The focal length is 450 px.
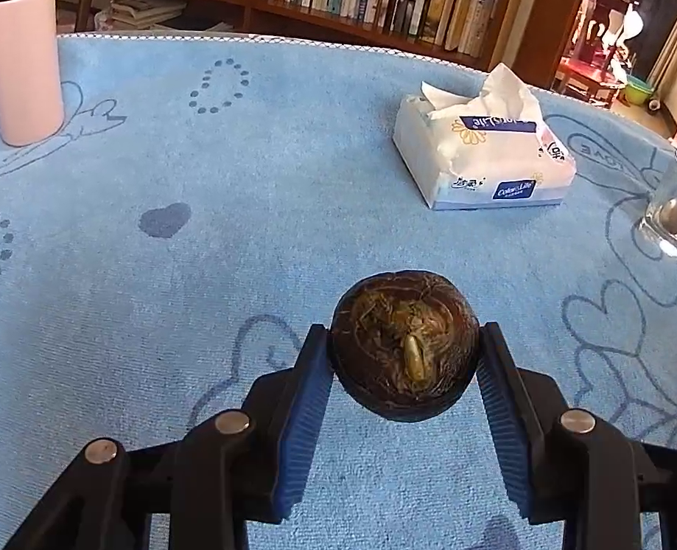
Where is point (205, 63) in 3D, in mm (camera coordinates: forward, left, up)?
(378, 131, 191)

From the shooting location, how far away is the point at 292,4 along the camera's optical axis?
50.30 inches

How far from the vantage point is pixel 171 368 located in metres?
0.202

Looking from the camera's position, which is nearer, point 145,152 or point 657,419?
point 657,419

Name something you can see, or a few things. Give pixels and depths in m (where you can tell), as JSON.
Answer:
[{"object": "blue tablecloth", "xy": [115, 248], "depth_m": 0.239}, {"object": "dark brown round fruit", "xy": [406, 346], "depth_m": 0.104}, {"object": "pink flask", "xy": [20, 42]}, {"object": "tissue pack", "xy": [483, 156], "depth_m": 0.291}]

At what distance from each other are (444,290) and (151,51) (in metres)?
0.395

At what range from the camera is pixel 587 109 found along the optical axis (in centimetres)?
43.4

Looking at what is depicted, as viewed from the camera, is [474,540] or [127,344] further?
[127,344]

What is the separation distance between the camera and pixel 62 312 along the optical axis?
0.672ft

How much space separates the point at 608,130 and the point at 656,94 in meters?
4.300

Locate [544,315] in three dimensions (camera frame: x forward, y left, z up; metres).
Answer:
(0.253, -0.122, -0.027)

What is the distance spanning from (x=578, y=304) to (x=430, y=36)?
1.125 metres

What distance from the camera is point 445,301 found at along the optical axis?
0.372ft

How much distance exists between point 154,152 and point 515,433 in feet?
1.014

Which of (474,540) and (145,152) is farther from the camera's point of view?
(145,152)

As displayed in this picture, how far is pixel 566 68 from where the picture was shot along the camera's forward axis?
2.298m

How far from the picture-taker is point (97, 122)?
327 mm

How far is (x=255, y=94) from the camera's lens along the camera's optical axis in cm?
36.7
